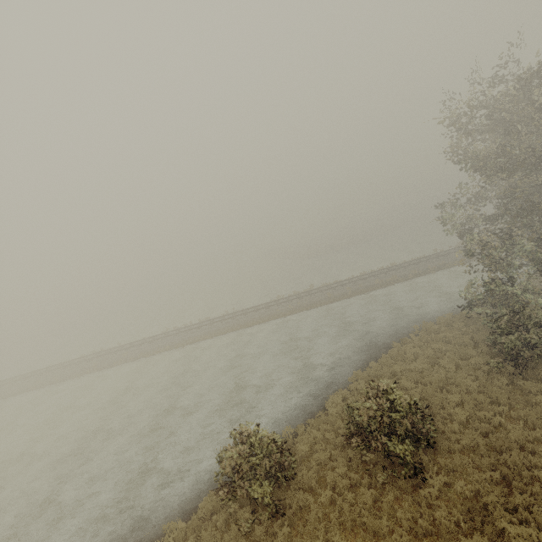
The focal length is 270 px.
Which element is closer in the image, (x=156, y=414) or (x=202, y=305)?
(x=156, y=414)

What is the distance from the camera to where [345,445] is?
12.0 metres

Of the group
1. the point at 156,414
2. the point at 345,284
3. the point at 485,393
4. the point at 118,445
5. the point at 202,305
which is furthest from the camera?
the point at 202,305

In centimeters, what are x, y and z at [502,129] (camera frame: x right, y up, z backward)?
(1221, 748, -1428)

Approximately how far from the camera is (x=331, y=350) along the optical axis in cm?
2108

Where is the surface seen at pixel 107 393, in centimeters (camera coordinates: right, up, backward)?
(-1483, -1108, -2453)

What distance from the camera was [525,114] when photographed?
12445 mm

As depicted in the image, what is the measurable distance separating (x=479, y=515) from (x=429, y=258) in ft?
103

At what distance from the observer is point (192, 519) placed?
34.9 ft

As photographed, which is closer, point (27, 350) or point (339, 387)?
point (339, 387)

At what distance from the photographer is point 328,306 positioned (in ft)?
100

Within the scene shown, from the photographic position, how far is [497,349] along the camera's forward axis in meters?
14.2

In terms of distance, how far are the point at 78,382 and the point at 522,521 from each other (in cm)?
3479

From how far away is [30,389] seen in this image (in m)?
28.6

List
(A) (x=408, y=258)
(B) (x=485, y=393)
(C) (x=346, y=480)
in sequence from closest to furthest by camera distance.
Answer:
(C) (x=346, y=480)
(B) (x=485, y=393)
(A) (x=408, y=258)

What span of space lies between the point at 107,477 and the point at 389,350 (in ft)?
59.3

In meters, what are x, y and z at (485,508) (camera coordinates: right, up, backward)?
(6.87, -7.60, -8.67)

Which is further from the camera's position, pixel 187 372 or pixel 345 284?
pixel 345 284

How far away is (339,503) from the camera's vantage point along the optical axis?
970 centimetres

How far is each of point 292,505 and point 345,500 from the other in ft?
6.59

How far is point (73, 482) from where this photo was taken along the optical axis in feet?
48.7

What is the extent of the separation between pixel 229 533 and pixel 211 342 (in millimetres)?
20631
